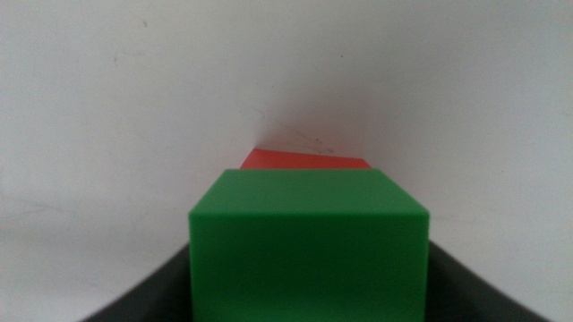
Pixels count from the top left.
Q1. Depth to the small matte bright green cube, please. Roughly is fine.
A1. 3 in.

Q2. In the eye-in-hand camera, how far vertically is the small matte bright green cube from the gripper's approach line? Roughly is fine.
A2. Up by 1 in.

